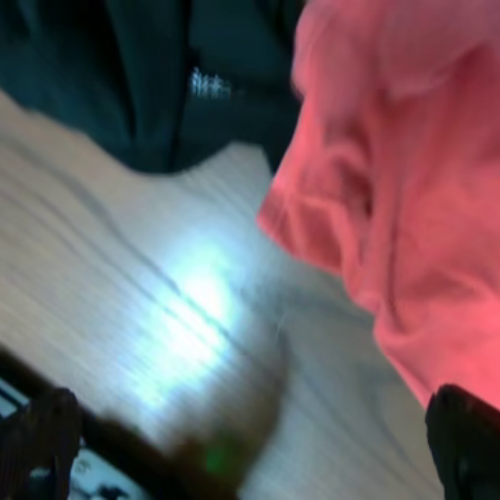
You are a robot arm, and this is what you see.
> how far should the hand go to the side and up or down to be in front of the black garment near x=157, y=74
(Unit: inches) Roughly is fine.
2 inches to the left, 2 inches up
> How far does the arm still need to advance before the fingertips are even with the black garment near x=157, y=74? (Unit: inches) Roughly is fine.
8 inches
